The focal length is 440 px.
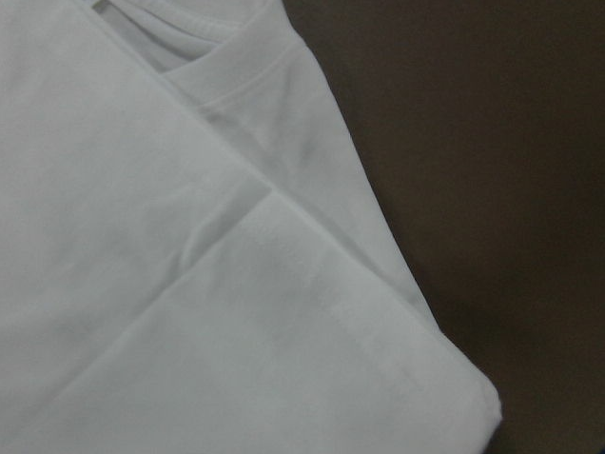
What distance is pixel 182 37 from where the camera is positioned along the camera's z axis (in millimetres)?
200

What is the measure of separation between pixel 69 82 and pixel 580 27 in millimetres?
227

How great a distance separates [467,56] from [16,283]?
222 millimetres

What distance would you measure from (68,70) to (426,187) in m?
0.172

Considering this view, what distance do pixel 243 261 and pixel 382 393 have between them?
0.253ft

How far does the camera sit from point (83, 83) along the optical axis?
20.4cm

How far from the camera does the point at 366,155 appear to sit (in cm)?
18.7

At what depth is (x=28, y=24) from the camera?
21.0 cm

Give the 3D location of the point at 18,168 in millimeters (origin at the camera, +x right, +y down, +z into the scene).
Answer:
(-131, -27, 203)

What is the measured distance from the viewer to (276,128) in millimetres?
192

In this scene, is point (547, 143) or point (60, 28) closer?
point (547, 143)

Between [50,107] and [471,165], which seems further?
[50,107]

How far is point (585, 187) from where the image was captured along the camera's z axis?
17.6 centimetres

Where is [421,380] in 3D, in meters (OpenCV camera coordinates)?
(0.047, 0.060, 0.172)

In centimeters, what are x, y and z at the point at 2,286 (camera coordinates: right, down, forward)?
(-13.6, 2.7, 19.9)

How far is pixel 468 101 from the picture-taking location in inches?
7.27

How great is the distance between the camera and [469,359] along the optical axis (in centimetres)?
17.4

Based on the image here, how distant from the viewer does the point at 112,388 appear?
0.615ft

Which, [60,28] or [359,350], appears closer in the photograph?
[359,350]

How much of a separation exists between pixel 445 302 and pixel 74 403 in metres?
0.162

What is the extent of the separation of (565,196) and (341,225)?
91 millimetres
